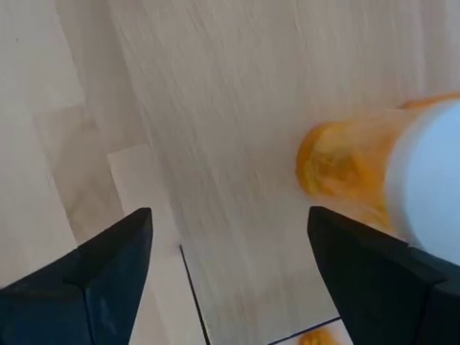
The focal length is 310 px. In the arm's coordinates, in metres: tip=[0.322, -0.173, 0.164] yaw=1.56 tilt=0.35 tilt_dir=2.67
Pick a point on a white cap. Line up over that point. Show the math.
White cap: pixel (446, 166)
Spot straight below the gripper: (210, 209)
Gap right in the image ≈ 0.049 m
Gap up in the image ≈ 0.022 m
Image right, in the arm's axes = (cos(yaw), sin(yaw)) = (cos(1.56), sin(1.56)) = (0.011, 1.000)
Image up, in the arm's axes = (-sin(yaw), cos(yaw)) = (-1.000, 0.011)
Move = gap right · image right + gap up · image up = 0.049 · (0.011, 1.000) + 0.022 · (-1.000, 0.011) = (-0.021, 0.049) m
Goal = tip + move = (0.322, -0.173) + (-0.021, 0.049) = (0.301, -0.124) m
Distance to move = √((-0.021)² + 0.049²) = 0.053 m
Lined up to begin with (within 0.02 m)? 0.053 ≥ 0.02, so no
